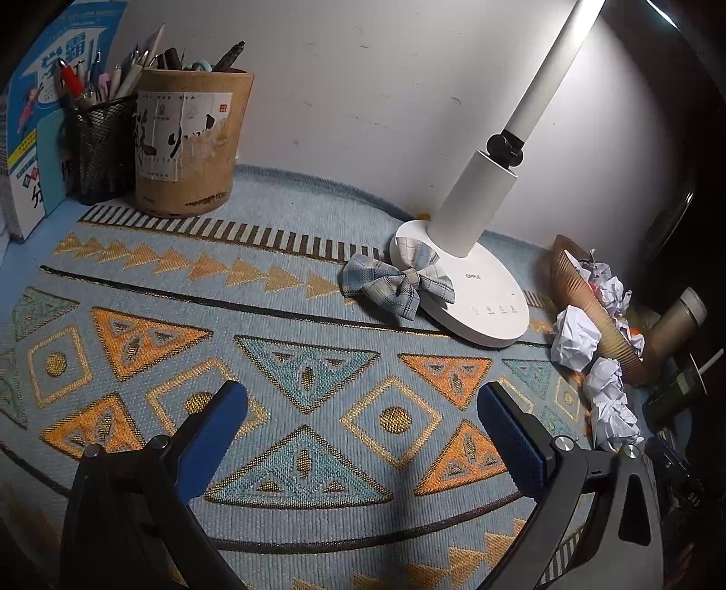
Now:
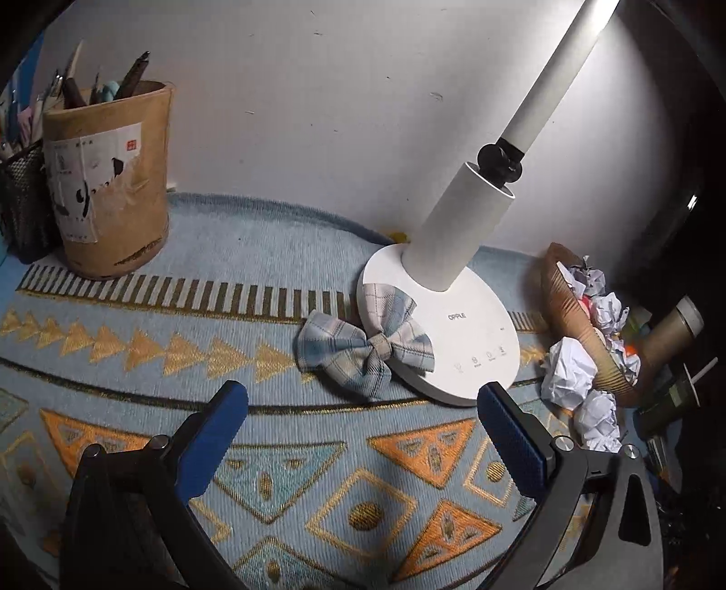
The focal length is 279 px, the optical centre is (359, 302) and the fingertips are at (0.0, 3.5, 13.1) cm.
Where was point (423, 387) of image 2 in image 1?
[445, 321]
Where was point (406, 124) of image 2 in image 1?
[430, 123]
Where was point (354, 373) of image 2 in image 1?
[390, 294]
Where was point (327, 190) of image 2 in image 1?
[364, 173]
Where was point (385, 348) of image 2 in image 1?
[415, 278]
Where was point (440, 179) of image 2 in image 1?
[458, 170]
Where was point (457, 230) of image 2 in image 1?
[471, 205]
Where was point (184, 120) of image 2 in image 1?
[252, 104]
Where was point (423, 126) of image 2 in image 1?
[444, 124]
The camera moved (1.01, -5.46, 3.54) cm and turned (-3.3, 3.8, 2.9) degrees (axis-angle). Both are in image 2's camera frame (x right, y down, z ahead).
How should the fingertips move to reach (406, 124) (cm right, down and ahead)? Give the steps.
In image 1: (430, 123)
Lens distortion: too large to triangulate
Depth ≈ 19.1 cm
Right of the camera ≈ 3.8 cm
Down from the camera ≈ -14.4 cm
Offset = (right, down, depth) − fingertips = (3.8, -14.4, 19.1) − (0.0, 3.5, 13.1) = (3.8, -17.9, 6.0) cm
Between the fingers? no
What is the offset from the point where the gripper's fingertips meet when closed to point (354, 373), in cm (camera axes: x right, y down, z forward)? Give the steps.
In image 1: (390, 294)
Lens distortion: small
Corrected for the turn = (390, 294) rotated by (3.3, -3.8, -2.9) degrees = (371, 277)
Shift in y = 277 − 373 = -96 px
Pixels from centre = 277 − 302 = -25 px
Depth = (focal length × move down − pixels from centre × move ahead) ÷ shift = (279 × (-5.46) − (-25) × 3.54) ÷ (-96) = (-1523.34 − (-88.5)) ÷ (-96) = -1434.84 ÷ (-96) = 14.9 cm
Right of the camera = (x − centre x) × depth ÷ focal length = (354 − 359) × 14.9 ÷ 279 = -0.3 cm
Down from the camera = (y − centre y) × depth ÷ focal length = (373 − 302) × 14.9 ÷ 279 = 3.8 cm
Offset = (right, down, depth) − fingertips = (-0.3, 3.8, 14.9) − (0.0, 3.5, 13.1) = (-0.3, 0.3, 1.8) cm
Between the fingers? no
